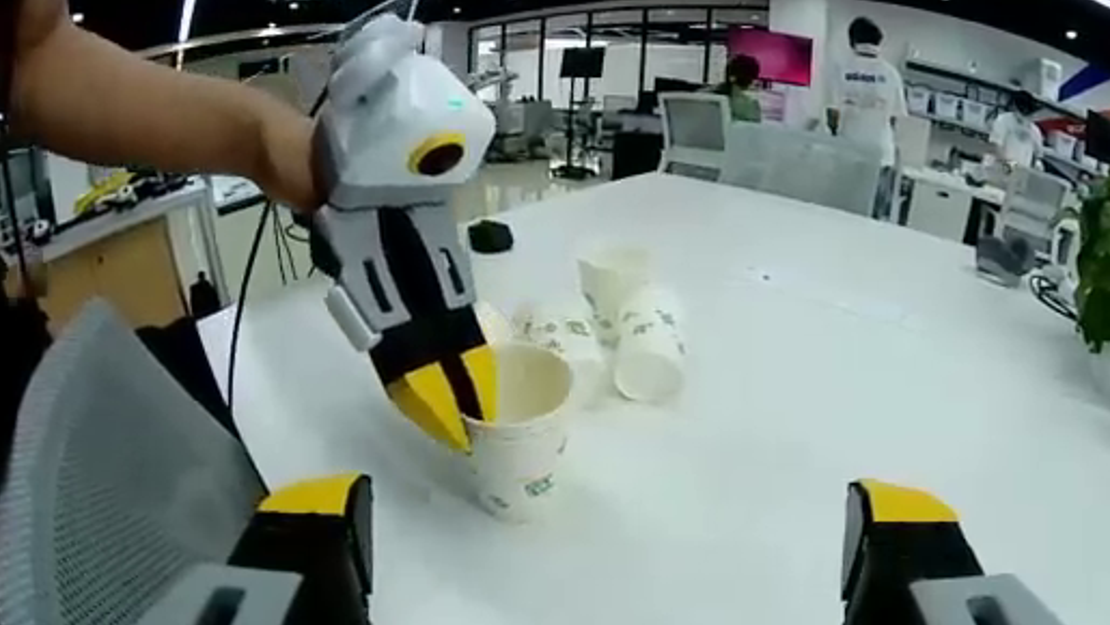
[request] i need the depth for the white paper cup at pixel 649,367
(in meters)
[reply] Somewhere near 0.345 meters.
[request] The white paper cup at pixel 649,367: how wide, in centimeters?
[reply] Probably around 5.0 centimeters.
